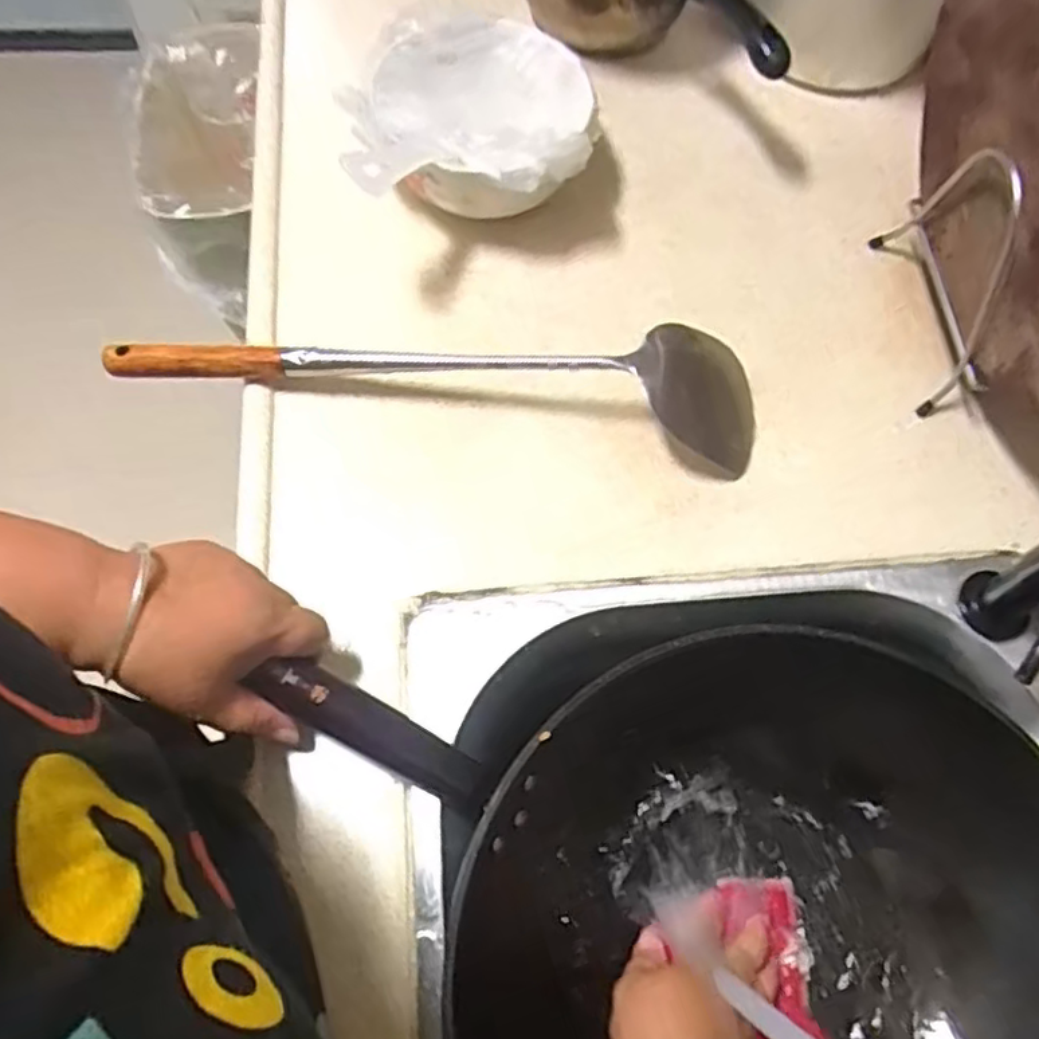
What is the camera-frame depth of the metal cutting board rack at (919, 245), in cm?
53.4
